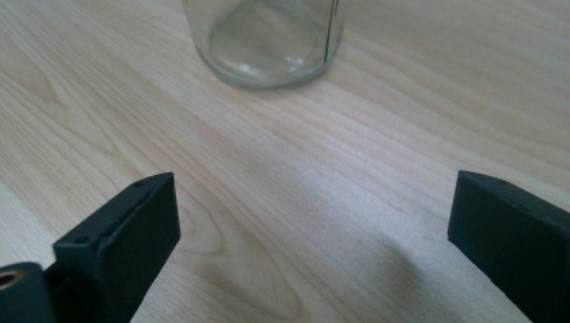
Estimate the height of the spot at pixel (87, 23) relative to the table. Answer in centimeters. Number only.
0.0
